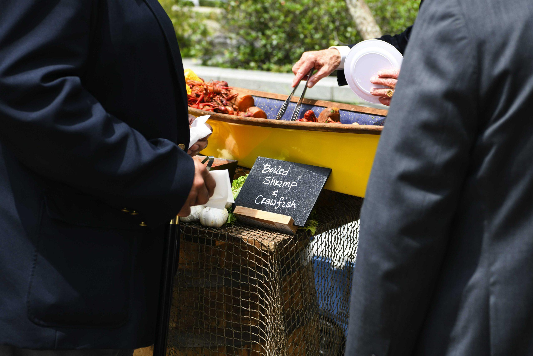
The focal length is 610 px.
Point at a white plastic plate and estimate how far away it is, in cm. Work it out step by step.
Location: (369, 66)
Endpoints: (352, 91), (386, 42)
Size in pixels = sqrt((386 - 352)**2 + (91 - 42)**2) = 60 px
Physical size ~ 21.2 cm
Distance = focal length * physical size / size in pixels = 610 * 21.2 / 60 = 215.5 cm
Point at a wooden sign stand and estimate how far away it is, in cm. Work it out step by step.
Location: (266, 219)
Endpoints: (233, 211), (297, 228)
Size in pixels = sqrt((297 - 233)**2 + (228 - 211)**2) = 66 px
Physical size ~ 20.8 cm
Distance = focal length * physical size / size in pixels = 610 * 20.8 / 66 = 192.2 cm
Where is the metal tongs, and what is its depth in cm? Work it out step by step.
Location: (299, 102)
Endpoints: (278, 119), (314, 68)
Size in pixels = sqrt((314 - 278)**2 + (119 - 68)**2) = 62 px
Physical size ~ 25.0 cm
Distance = focal length * physical size / size in pixels = 610 * 25.0 / 62 = 246.0 cm
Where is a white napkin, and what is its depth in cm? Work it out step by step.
Location: (221, 190)
Endpoints: (219, 208), (222, 170)
Size in pixels = sqrt((222 - 219)**2 + (208 - 170)**2) = 38 px
Physical size ~ 10.5 cm
Distance = focal length * physical size / size in pixels = 610 * 10.5 / 38 = 168.6 cm
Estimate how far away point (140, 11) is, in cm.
150.1
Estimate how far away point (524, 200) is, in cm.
127.7
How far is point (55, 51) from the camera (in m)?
1.397
